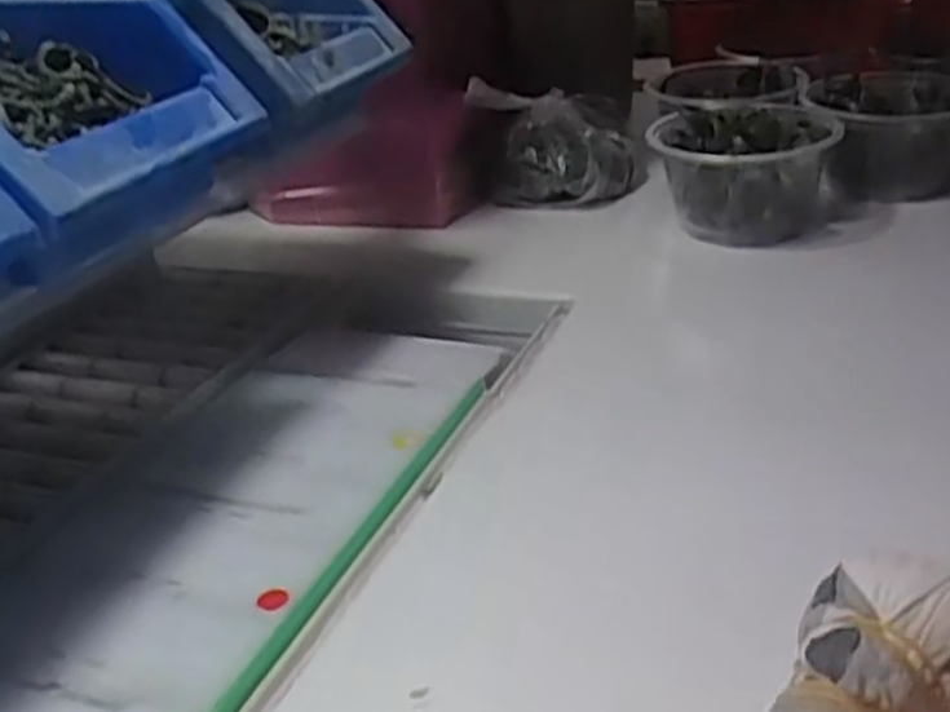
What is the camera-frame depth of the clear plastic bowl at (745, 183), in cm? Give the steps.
Opposite edges: (644, 135), (844, 135)
Real span parallel to the image plane: about 12.5 cm
Span in the image = 844 - 644 = 200 px
Focal length: about 1000 px
Distance from the camera = focal length * real span / span in the image = 1000 * 12.5 / 200 = 62.5 cm
